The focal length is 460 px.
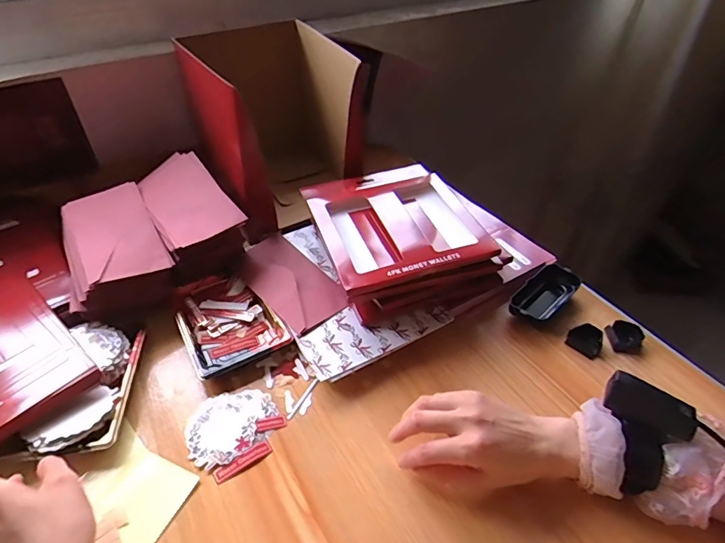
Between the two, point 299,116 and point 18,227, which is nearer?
point 18,227

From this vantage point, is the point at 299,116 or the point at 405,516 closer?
the point at 405,516

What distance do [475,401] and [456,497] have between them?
9.2cm

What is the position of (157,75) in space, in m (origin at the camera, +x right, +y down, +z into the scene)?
(-0.318, -0.304, 0.712)

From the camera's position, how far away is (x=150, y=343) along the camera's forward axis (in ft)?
1.87

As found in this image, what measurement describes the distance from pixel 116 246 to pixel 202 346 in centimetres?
17.1

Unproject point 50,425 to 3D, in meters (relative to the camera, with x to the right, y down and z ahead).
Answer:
(-0.311, 0.153, 0.460)

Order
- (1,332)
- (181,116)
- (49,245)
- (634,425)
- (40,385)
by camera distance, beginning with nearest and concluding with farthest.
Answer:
(634,425) → (40,385) → (1,332) → (49,245) → (181,116)

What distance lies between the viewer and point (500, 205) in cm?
169.7

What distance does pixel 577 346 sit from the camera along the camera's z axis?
1.820ft

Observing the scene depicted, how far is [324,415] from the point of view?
496mm

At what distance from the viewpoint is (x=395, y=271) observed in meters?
0.53

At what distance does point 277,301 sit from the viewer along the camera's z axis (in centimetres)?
58.5

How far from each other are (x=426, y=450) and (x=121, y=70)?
68.2 cm

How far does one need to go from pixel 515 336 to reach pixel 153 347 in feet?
1.48

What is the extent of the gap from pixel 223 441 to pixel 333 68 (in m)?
0.55

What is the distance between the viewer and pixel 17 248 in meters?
0.66

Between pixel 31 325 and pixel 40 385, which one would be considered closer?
pixel 40 385

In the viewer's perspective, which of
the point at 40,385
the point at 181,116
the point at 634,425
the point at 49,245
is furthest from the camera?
the point at 181,116

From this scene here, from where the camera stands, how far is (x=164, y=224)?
611 millimetres

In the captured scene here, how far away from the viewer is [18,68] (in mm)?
650

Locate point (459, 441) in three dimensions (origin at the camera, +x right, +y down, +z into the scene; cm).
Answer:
(8.4, 14.6, 39.3)

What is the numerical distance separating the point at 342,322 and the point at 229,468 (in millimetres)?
203
